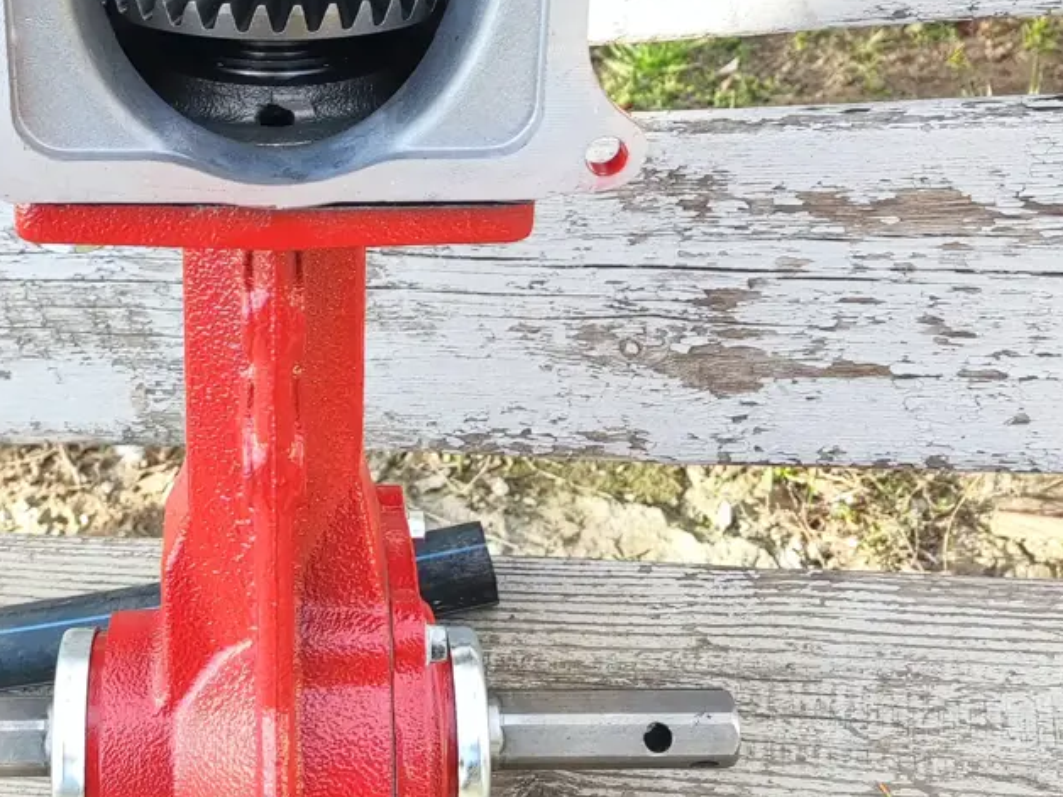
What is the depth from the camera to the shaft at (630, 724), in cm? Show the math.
Edges: (495, 728), (740, 728)
Physical size parallel to the image plane ≈ 8.1 cm
Apparent size = 740 - 495 = 245 px
Focal length ≈ 1700 px
Distance = focal length × physical size / apparent size = 1700 × 8.1 / 245 = 56.2 cm
